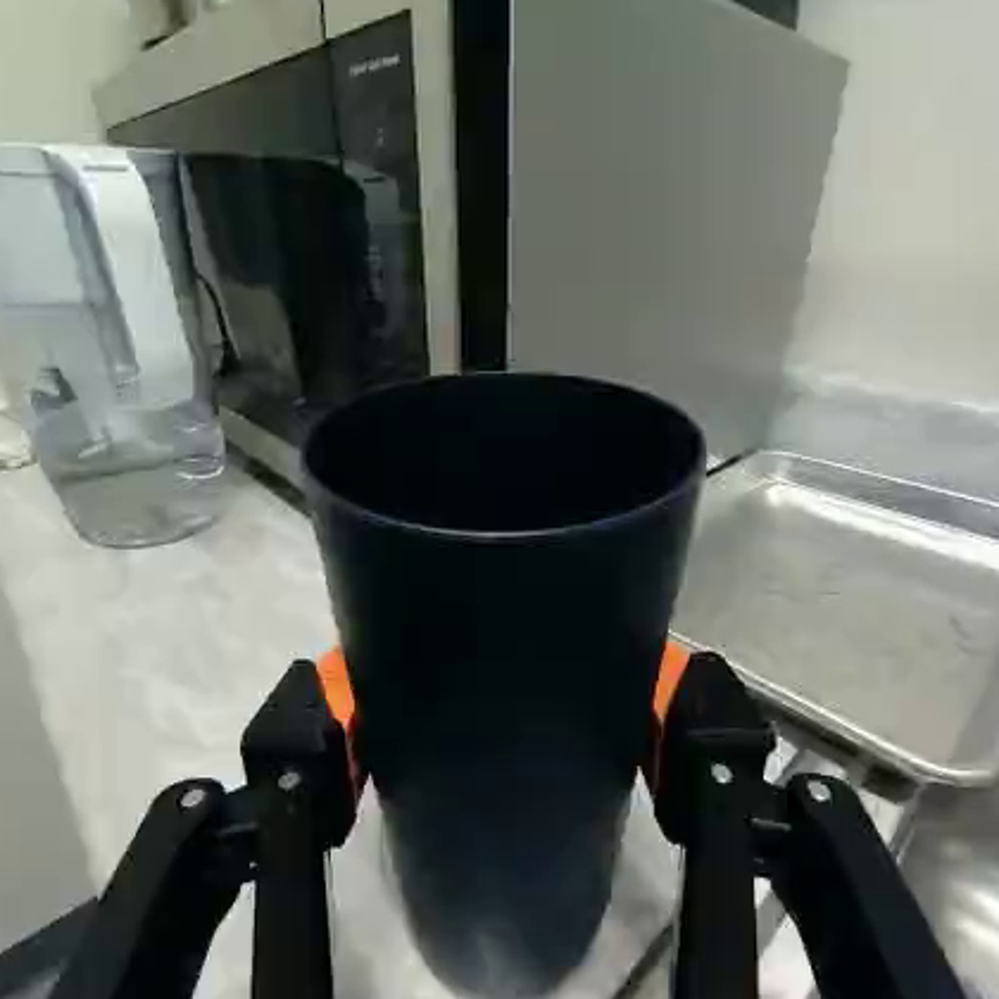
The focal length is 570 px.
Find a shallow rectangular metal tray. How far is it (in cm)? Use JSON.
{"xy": [893, 610], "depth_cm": 35.1}
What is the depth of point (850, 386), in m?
0.504
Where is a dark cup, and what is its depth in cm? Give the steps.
Location: (507, 514)
Endpoints: (411, 921), (521, 373)
Span in pixels = √((521 - 411)² + (921 - 373)²) = 559 px
Physical span ≈ 14.5 cm
Distance = focal length × physical span / span in pixels = 570 × 14.5 / 559 = 14.8 cm
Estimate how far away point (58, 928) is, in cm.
85.2
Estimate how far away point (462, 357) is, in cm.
25.7
